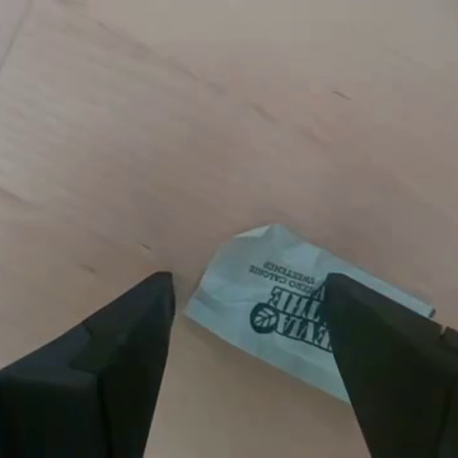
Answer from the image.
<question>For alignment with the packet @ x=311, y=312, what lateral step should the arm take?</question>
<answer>17 millimeters to the right</answer>
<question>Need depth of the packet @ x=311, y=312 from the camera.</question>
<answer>109 millimeters</answer>
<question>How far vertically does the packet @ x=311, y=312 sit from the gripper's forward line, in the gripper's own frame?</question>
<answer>4 millimeters down</answer>
